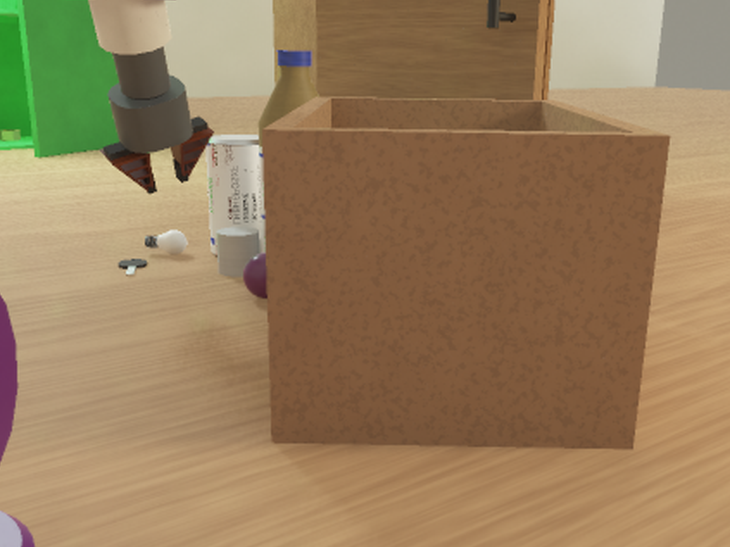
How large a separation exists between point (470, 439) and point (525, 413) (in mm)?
34

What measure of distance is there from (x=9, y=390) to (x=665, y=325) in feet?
1.707

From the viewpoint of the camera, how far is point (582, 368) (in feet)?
1.447

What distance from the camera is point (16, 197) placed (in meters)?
1.212

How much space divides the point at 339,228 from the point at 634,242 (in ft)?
0.494

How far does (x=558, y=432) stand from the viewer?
45.1 centimetres

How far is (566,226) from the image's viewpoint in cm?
42.2

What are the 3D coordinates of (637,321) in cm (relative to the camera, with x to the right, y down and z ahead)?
(14.3, 2.5, 43.3)

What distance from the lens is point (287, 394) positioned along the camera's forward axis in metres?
0.450

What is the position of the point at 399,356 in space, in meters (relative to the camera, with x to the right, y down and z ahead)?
(0.019, 0.044, 0.442)

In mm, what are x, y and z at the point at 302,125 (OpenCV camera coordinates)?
(-35, -83, 474)

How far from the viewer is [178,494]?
403 millimetres

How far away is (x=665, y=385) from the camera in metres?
0.542

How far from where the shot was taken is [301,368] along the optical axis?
1.463 ft

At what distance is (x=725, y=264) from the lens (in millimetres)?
862

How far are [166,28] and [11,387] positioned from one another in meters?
0.427
